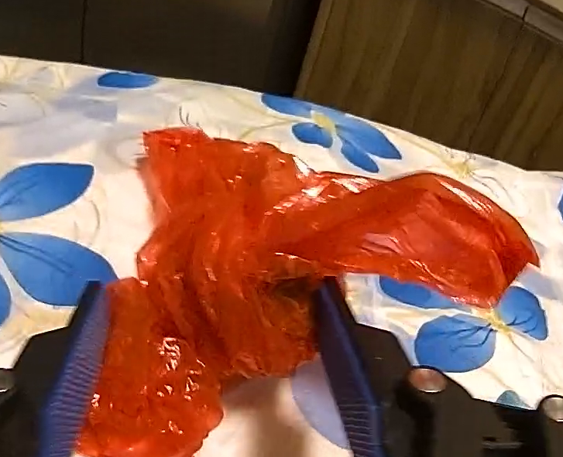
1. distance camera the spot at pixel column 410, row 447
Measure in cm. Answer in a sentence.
Looking through the camera, the spot at pixel column 410, row 447 is about 7.2 centimetres away.
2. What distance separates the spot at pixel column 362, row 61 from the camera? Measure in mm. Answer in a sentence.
The distance between the lens and the spot at pixel column 362, row 61 is 745 millimetres.
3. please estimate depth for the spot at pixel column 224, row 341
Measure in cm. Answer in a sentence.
The spot at pixel column 224, row 341 is at a depth of 10.8 centimetres.
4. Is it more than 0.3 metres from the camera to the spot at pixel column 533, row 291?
Nope
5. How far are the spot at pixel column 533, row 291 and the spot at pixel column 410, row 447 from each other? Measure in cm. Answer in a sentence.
The distance of the spot at pixel column 533, row 291 from the spot at pixel column 410, row 447 is about 20.0 centimetres.
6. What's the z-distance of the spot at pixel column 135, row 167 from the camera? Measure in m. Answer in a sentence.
The spot at pixel column 135, row 167 sits 0.205 metres from the camera.
